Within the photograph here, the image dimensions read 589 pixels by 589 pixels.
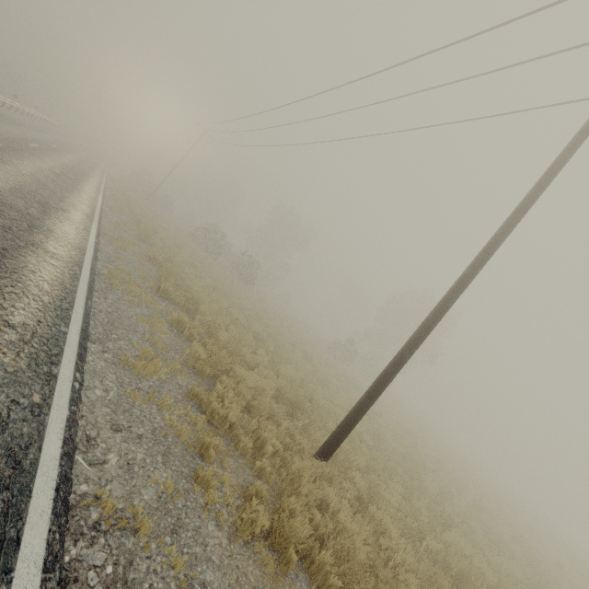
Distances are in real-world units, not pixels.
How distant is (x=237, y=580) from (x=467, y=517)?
1098 cm

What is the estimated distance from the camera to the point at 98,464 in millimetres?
3135

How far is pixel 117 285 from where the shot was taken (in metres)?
7.79

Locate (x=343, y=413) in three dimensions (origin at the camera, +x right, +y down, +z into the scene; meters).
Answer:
(1.84, 4.46, 11.03)

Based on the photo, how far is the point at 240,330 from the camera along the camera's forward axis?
12078 mm

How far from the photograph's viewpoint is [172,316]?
313 inches

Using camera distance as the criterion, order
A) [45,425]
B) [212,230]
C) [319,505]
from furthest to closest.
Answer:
1. [212,230]
2. [319,505]
3. [45,425]

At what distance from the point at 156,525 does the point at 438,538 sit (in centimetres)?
787

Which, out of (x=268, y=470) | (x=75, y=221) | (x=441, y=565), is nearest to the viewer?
(x=268, y=470)

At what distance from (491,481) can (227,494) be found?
114ft

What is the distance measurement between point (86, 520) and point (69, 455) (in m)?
0.66

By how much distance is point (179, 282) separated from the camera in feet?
39.2

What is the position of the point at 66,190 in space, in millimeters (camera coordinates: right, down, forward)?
(-9517, -4364, 12305)

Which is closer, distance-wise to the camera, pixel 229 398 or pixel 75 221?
pixel 229 398

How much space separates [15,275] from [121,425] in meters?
3.08

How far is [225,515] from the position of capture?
12.3 feet

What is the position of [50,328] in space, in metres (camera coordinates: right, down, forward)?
(-3.52, 0.48, 4.24)

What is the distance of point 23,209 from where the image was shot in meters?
7.22

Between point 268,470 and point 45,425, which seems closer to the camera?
point 45,425

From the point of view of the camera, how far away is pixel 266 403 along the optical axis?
6.94 meters

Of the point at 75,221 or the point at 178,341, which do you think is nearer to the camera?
the point at 178,341
